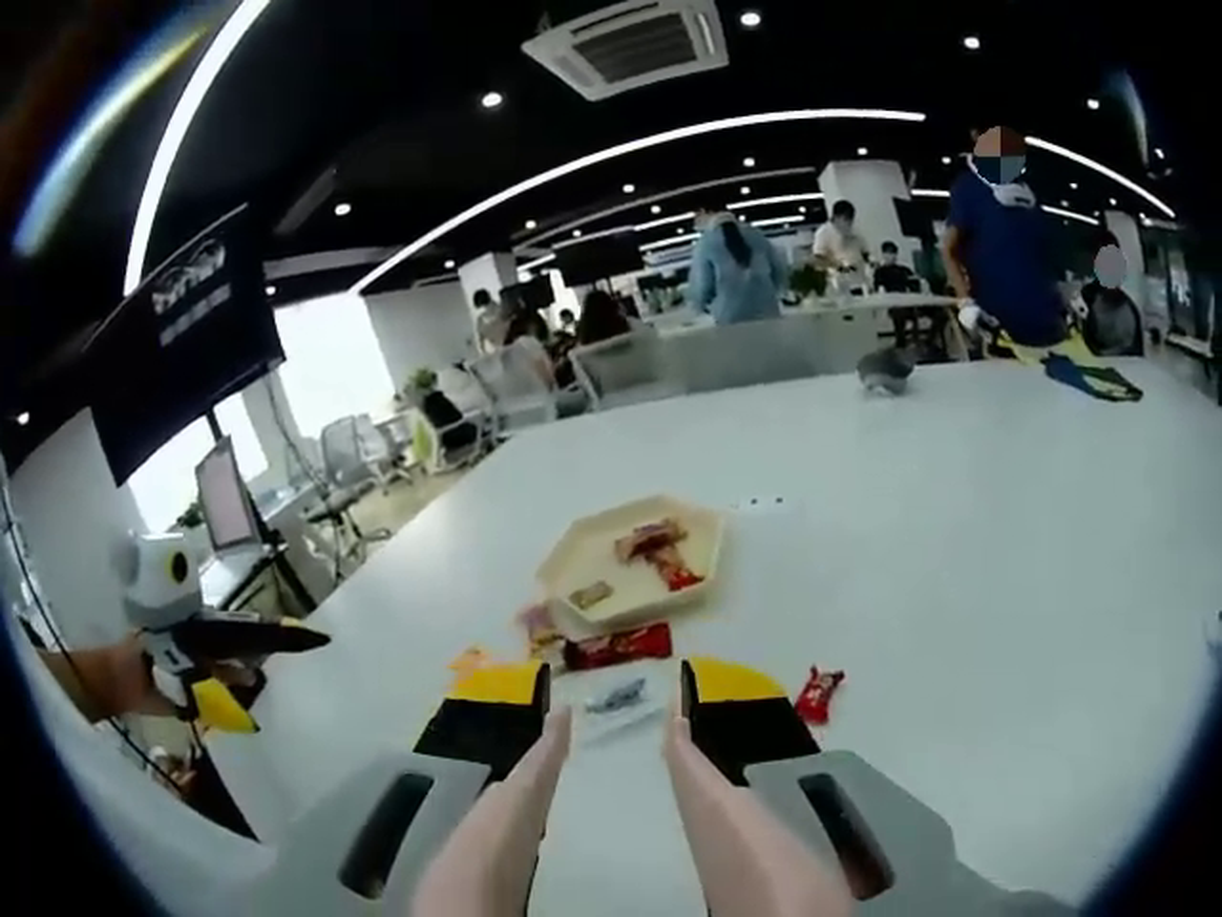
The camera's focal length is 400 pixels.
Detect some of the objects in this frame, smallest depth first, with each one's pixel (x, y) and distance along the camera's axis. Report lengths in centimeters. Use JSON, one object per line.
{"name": "red snack packet", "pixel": [812, 703], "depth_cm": 22.6}
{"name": "red snack packet", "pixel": [650, 642], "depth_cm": 33.2}
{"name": "red snack packet", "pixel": [667, 562], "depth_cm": 42.0}
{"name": "beige octagonal tray", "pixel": [583, 556], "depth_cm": 48.4}
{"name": "gray computer mouse", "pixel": [888, 369], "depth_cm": 67.7}
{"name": "office chair", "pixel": [629, 367], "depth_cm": 190.4}
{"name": "office chair", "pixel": [516, 390], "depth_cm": 221.6}
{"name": "black wall-mounted television", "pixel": [915, 220], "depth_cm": 226.1}
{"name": "office chair", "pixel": [457, 446], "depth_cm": 242.2}
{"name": "office chair", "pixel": [356, 455], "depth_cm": 243.1}
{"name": "black wall-mounted television", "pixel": [594, 260], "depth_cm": 260.4}
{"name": "black wall-mounted television", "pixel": [537, 293], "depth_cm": 361.8}
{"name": "office chair", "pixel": [396, 430], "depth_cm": 415.0}

